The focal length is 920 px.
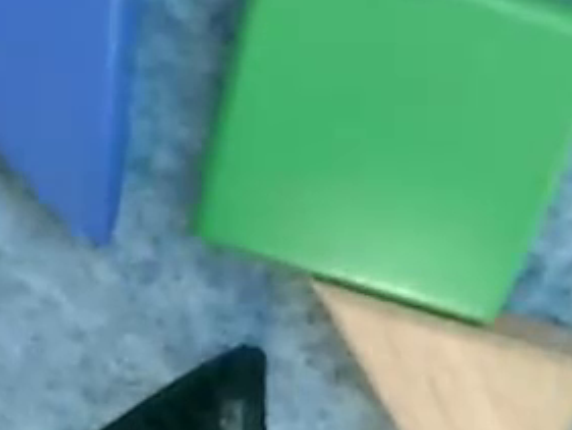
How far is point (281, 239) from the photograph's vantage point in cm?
9.6

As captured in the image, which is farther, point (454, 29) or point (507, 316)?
point (507, 316)

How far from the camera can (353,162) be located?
92 mm

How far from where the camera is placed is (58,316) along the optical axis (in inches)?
4.55

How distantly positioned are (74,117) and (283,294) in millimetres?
34

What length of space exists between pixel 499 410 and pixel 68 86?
59 mm

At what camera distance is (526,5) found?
83 millimetres

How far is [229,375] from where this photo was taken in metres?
0.11

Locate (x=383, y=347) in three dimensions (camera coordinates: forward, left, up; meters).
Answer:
(0.101, -0.011, -0.015)

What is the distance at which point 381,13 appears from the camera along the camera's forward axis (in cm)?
8.5

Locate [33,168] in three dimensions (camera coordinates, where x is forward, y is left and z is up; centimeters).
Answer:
(9.6, 2.6, 0.5)

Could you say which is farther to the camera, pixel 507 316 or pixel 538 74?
pixel 507 316

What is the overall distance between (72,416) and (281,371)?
1.15 inches

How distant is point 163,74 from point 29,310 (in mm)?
37

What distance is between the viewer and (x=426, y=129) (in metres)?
0.09

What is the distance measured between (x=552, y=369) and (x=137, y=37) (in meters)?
0.06

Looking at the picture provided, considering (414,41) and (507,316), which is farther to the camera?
(507,316)

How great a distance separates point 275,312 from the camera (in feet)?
0.37

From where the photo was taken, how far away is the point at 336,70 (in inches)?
3.46

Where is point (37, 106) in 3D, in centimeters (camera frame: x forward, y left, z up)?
(9.3, 2.5, 1.1)

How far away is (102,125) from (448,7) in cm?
3.6
